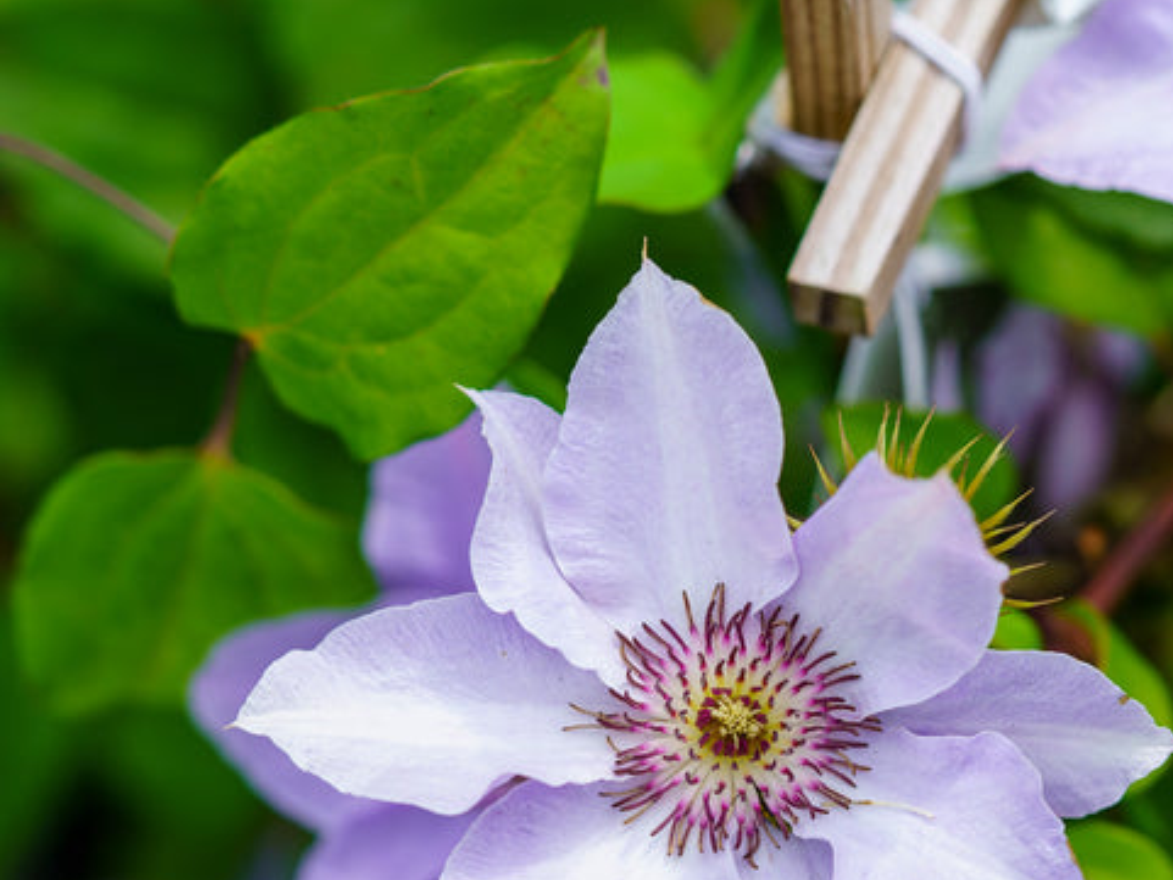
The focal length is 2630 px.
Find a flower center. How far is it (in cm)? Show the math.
Pixel: (732, 730)
Edge pixels: (610, 739), (874, 720)
Apparent size = sqrt((874 - 610)**2 + (739 - 720)**2) = 265 px
Physical size ~ 3.6 cm
Distance = focal length * physical size / apparent size = 2630 * 3.6 / 265 = 35.7 cm
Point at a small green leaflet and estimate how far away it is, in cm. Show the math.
Pixel: (401, 240)
Edge pixels: (254, 347), (606, 93)
Apparent size = sqrt((606 - 254)**2 + (347 - 93)**2) = 434 px
Physical size ~ 6.3 cm
Distance = focal length * physical size / apparent size = 2630 * 6.3 / 434 = 38.2 cm
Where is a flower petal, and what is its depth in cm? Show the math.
Pixel: (430, 708)
Edge pixels: (245, 703), (596, 703)
Apparent size = 596 - 245 = 351 px
Physical size ~ 4.6 cm
Distance = focal length * physical size / apparent size = 2630 * 4.6 / 351 = 34.5 cm
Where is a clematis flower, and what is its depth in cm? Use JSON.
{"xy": [708, 744], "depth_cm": 35.8}
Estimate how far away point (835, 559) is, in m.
0.346
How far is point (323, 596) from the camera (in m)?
0.441
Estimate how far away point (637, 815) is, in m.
0.356
